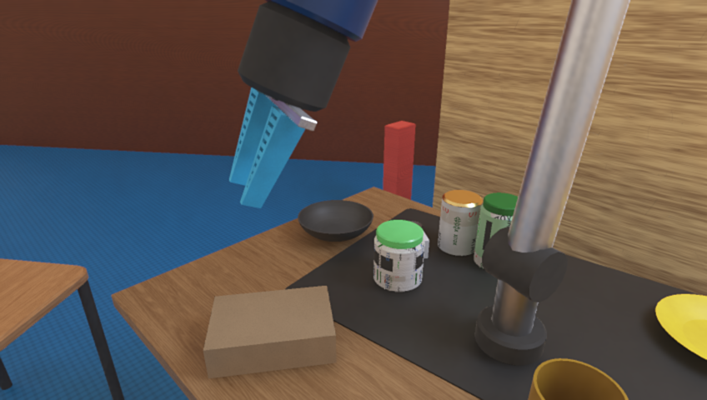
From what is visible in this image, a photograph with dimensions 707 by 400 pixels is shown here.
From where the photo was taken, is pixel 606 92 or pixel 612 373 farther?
pixel 606 92

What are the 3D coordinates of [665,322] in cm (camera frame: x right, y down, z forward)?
(45.1, 17.6, 61.5)

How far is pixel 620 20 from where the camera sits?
42.8 cm

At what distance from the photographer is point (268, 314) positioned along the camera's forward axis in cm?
58.3

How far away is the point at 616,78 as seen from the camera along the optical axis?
939 millimetres

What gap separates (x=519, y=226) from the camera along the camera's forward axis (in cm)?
51.5

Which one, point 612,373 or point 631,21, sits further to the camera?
point 631,21

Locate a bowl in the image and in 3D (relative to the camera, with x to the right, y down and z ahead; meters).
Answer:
(335, 220), at (-0.039, 0.045, 0.934)

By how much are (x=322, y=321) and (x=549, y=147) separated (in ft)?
1.165

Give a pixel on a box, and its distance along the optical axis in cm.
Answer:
(269, 332), 55.1 cm

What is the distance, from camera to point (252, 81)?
264 millimetres

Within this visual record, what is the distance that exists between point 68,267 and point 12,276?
4.77 inches

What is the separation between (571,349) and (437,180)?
822 millimetres

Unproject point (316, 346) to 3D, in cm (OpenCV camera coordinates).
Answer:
(-4.8, 18.9, 54.9)

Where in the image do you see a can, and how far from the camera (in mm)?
(459,222), 776 mm

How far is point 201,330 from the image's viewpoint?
628 mm

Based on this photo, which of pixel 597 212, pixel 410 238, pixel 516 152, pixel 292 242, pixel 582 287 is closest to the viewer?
pixel 410 238

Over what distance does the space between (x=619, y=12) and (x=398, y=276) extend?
1.478 feet

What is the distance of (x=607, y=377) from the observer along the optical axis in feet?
1.452

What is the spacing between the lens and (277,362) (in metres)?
0.550

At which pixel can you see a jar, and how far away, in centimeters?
(398, 255), 67.3 centimeters
